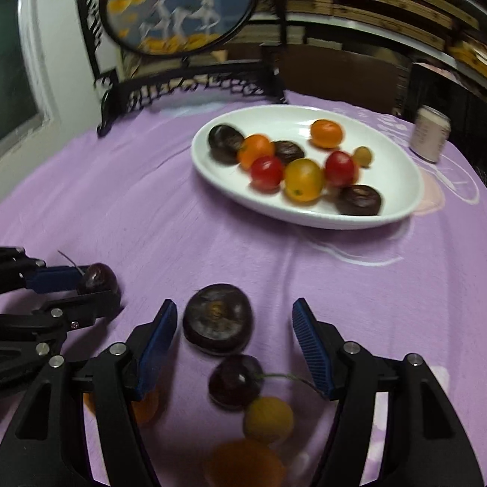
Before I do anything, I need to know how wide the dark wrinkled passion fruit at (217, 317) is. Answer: The dark wrinkled passion fruit at (217, 317) is roughly 0.039 m across.
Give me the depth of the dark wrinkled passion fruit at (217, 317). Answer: From the viewpoint of this photo, the dark wrinkled passion fruit at (217, 317) is 0.118 m away.
